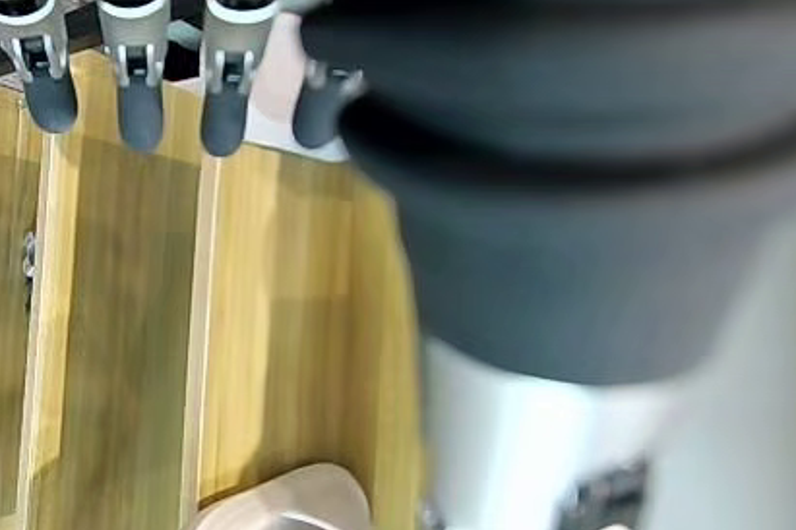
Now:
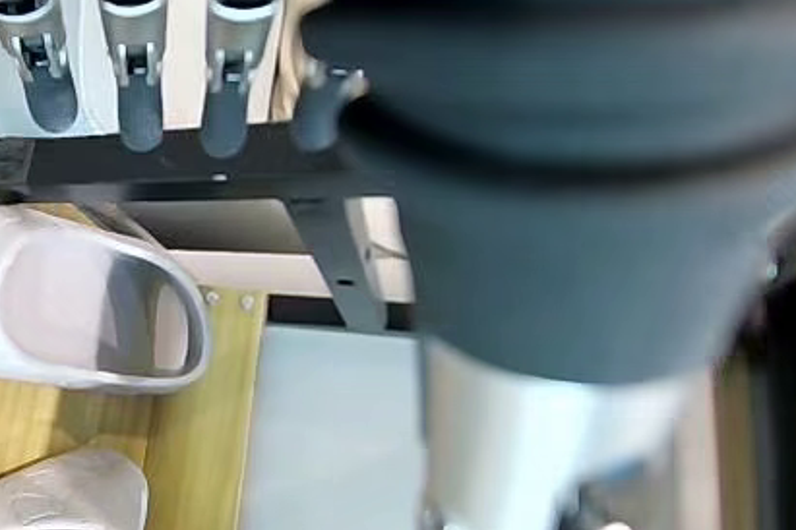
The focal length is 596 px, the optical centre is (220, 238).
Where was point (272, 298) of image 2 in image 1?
hidden
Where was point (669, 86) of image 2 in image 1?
on the gripper
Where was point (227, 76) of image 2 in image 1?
on the gripper
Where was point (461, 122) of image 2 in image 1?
on the gripper
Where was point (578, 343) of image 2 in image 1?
on the gripper
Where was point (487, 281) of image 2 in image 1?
on the gripper
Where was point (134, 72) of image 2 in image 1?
on the gripper
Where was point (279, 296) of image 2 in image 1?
hidden
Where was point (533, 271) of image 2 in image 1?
on the gripper
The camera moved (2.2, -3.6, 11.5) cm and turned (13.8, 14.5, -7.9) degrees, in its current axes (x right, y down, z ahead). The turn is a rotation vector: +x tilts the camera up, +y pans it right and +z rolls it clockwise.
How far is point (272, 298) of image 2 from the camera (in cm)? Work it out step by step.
Same point in image 1: hidden, so can't triangulate
Depth ≈ 46.7 cm
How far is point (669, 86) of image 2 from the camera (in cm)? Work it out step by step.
Same point in image 1: it moves with the camera, so can't triangulate
Depth ≈ 5.2 cm
